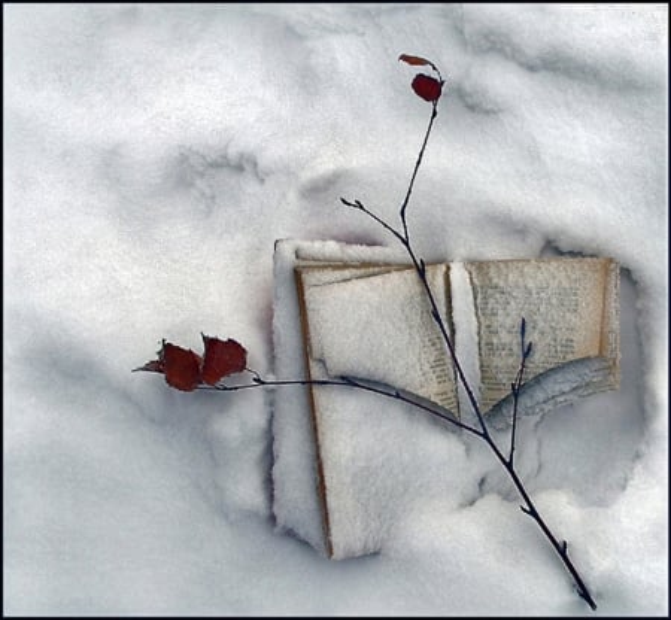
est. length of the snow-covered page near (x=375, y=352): 7.7 inches
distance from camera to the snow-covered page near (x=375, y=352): 35.5 inches
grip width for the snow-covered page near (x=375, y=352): 4.0 inches
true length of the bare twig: 14.5 inches
